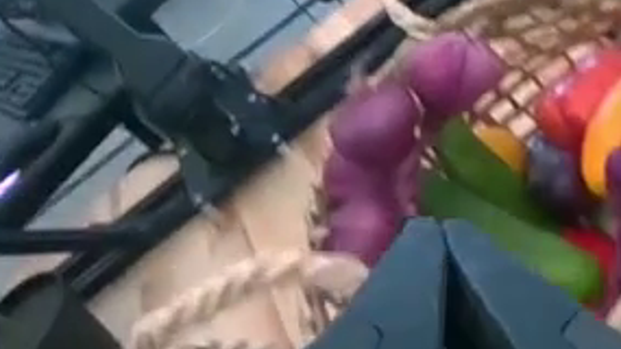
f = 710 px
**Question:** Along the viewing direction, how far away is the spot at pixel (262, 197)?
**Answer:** Maybe 77 centimetres.

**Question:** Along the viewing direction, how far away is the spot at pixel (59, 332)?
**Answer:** Maybe 68 centimetres.

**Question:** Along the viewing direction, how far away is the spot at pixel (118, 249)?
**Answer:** Maybe 83 centimetres.

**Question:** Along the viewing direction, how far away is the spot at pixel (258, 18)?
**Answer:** Maybe 298 centimetres.

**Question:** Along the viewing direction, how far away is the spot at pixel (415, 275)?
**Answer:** Maybe 8 centimetres.

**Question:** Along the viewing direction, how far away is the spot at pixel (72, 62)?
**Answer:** Maybe 113 centimetres.

